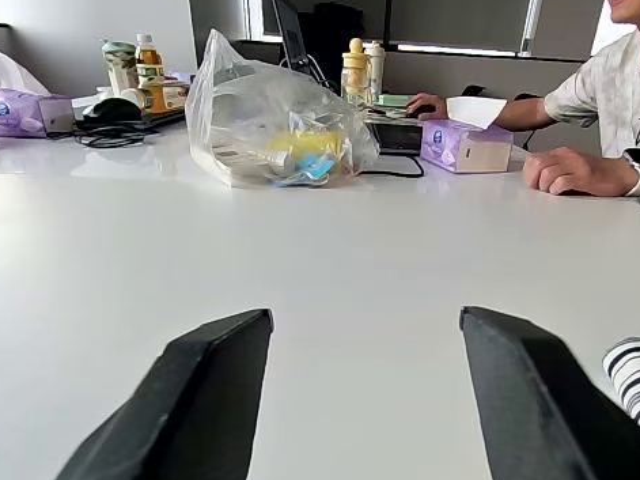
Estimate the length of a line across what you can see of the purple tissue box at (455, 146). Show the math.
Physical span ~ 14.6 cm
Edges: (422, 142), (510, 153)
Apparent span = sqrt((510 - 422)**2 + (153 - 142)**2) = 89 px
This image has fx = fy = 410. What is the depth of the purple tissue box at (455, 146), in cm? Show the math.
Depth = focal length * physical span / apparent span = 410 * 14.6 / 89 = 67.3 cm
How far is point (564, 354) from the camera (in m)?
0.07
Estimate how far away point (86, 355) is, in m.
0.21
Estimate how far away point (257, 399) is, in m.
0.10
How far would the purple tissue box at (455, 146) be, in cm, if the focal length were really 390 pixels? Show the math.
Depth = focal length * physical span / apparent span = 390 * 14.6 / 89 = 64.0 cm
